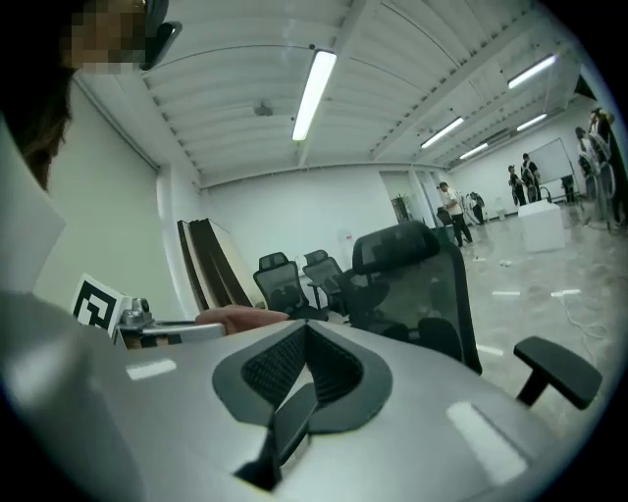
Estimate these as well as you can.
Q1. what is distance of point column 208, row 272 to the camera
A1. about 159 cm

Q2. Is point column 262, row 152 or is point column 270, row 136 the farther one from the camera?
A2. point column 262, row 152

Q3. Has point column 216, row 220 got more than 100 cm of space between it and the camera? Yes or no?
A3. yes

